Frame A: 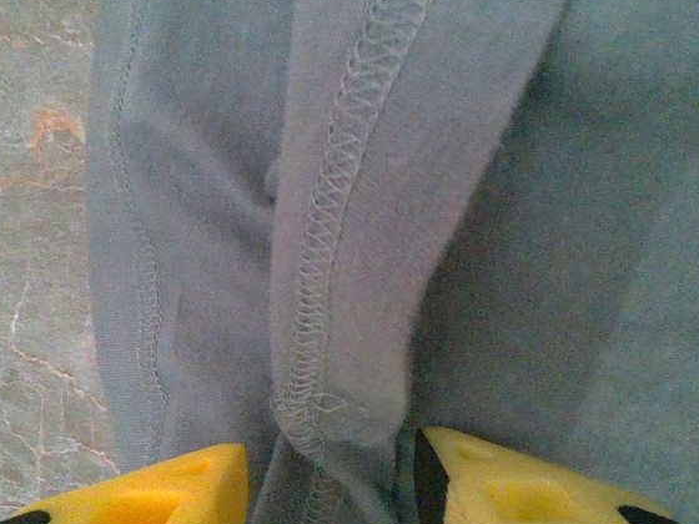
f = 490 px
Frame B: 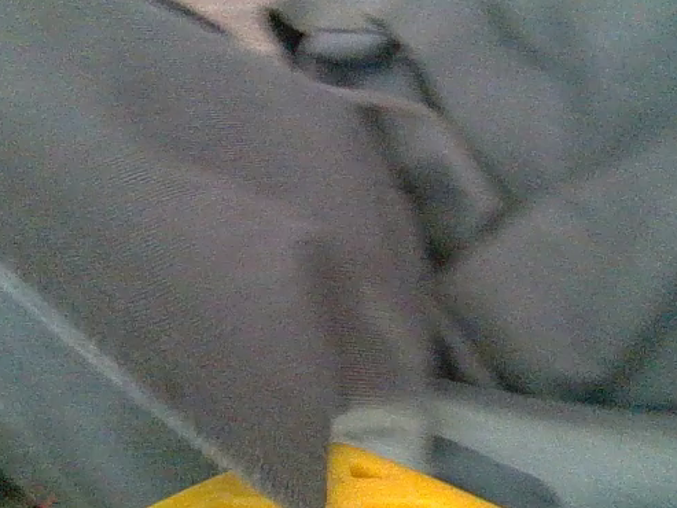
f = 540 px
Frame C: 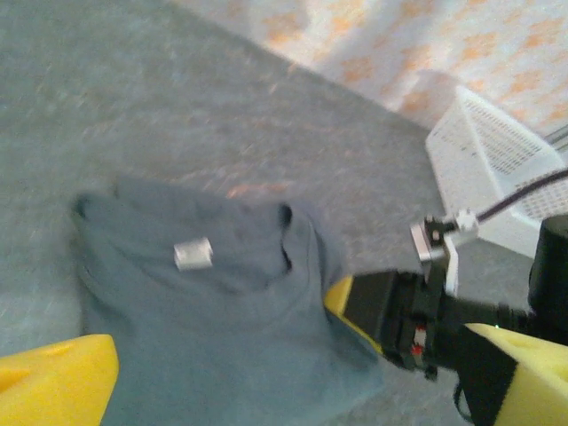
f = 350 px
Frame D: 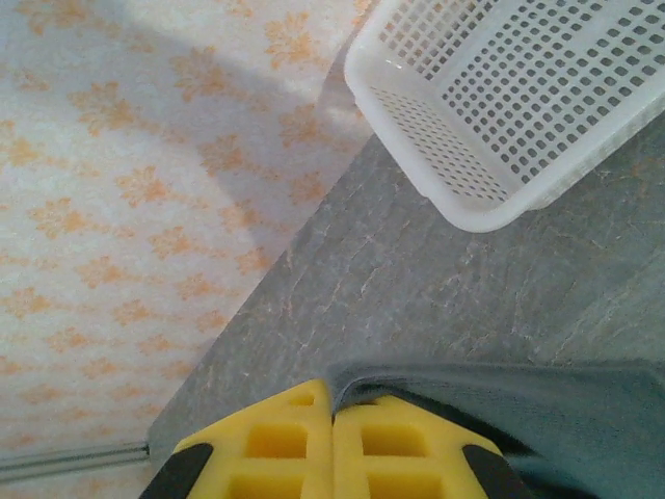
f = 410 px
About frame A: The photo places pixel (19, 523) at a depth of 60 millimetres.
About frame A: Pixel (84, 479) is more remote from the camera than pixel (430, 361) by 30 millimetres.
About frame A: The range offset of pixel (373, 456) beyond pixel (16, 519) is 31 millimetres.
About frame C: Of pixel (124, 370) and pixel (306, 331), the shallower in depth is pixel (124, 370).
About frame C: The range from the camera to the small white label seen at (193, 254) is 299 millimetres.
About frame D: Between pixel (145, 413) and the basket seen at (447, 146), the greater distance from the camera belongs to pixel (145, 413).
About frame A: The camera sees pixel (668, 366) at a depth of 85 millimetres.
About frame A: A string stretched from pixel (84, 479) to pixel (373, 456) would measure 85 millimetres.
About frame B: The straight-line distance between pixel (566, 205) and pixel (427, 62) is 71 millimetres.
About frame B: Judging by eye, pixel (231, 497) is 70 millimetres from the camera.
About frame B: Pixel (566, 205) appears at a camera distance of 150 millimetres.
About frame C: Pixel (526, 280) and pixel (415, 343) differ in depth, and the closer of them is pixel (415, 343).
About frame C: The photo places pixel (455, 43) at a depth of 534 millimetres.
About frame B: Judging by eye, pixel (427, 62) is 185 millimetres from the camera.
